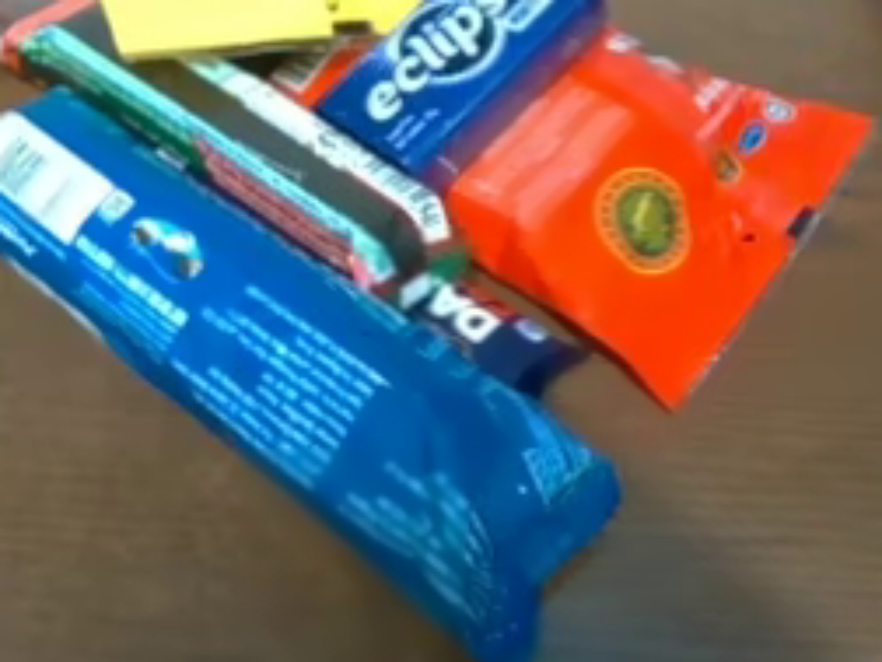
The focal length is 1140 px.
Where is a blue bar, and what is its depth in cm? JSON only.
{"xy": [274, 376], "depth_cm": 23.6}
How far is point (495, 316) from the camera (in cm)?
28.0
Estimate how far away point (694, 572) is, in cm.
25.2
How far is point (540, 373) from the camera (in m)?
0.274
